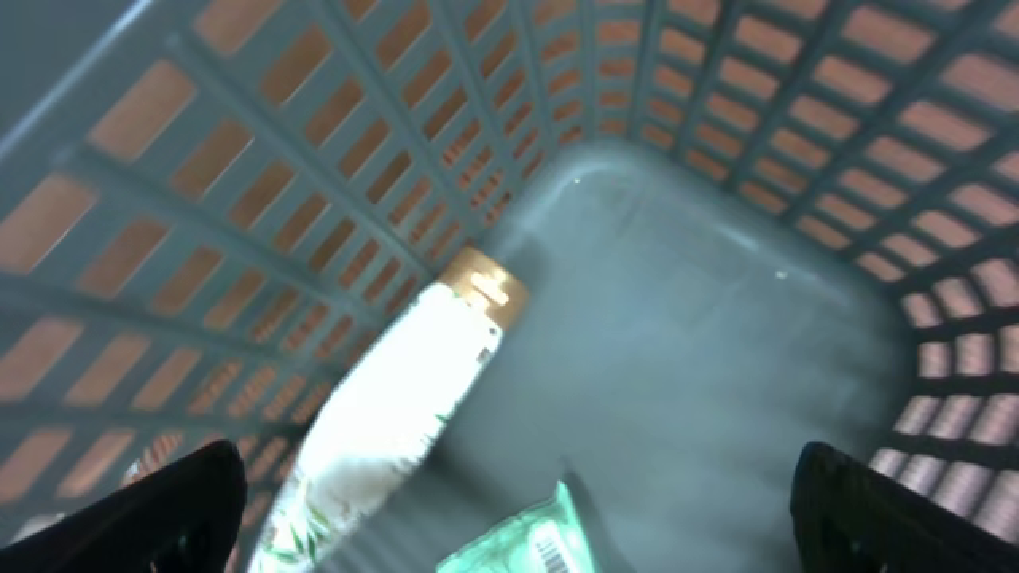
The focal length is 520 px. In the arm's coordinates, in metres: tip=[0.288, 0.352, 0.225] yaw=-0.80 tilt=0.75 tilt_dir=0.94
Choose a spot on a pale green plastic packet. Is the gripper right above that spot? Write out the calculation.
Pale green plastic packet: at (535, 543)
Going straight down, the gripper lands at: (562, 448)
Offset right in the picture ≈ -0.013 m
Offset up in the picture ≈ -0.045 m
Picture right, in the arm's axes = (cos(yaw), sin(yaw)) = (cos(-0.80), sin(-0.80)) = (0.697, -0.717)
Picture up, in the arm's axes = (-sin(yaw), cos(yaw)) = (0.717, 0.697)
Move = offset right · picture right + offset up · picture up = -0.013 · (0.697, -0.717) + (-0.045) · (0.717, 0.697) = (-0.041, -0.022) m
New position = tip + move = (0.288, 0.352) + (-0.041, -0.022) = (0.247, 0.330) m
Length of the move = √((-0.041)² + (-0.022)²) = 0.047 m
Lined up (within 0.02 m)? 0.047 ≥ 0.02, so no
